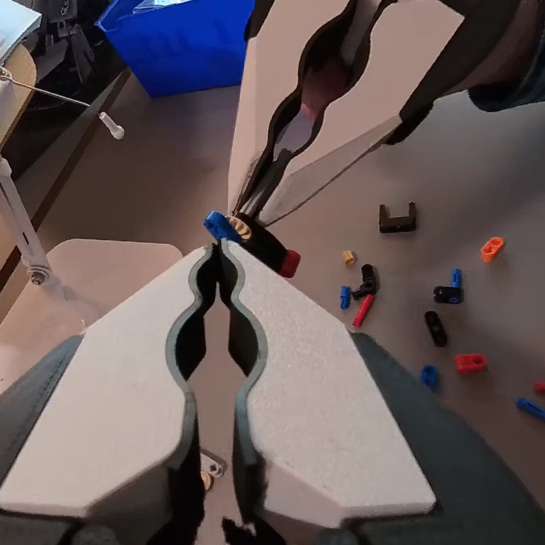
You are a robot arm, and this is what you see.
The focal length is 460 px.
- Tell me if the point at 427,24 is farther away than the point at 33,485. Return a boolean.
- true
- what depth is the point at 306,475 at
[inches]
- 2.6 in
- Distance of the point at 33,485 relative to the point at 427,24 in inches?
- 7.1 in
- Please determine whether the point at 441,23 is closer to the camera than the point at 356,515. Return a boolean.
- false
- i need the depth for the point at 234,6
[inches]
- 17.4 in
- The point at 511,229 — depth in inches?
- 12.5 in
